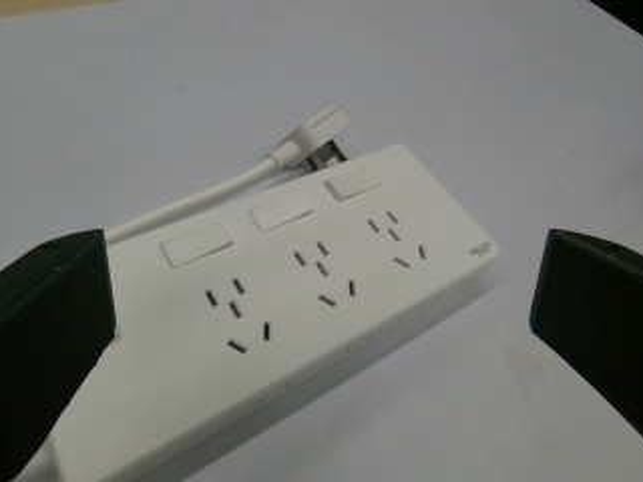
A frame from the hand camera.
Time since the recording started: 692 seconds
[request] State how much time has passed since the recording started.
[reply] 692 seconds have passed since the recording started.
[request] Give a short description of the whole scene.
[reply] A white power strip with several sockets and switches lies on a pale, plain surface. Its white cable runs behind it and ends in a plug near the far edge. Two dark gripper fingers come in from the left and right sides.
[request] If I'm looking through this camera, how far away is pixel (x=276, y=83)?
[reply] 30.1 cm.
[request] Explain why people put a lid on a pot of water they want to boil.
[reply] A lid traps heat and steam, so the water boils faster.
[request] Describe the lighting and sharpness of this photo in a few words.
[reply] Dim, soft lighting, slightly blurry
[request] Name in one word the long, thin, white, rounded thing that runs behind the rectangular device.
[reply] Cable
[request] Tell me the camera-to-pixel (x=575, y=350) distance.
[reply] 8.4 cm.
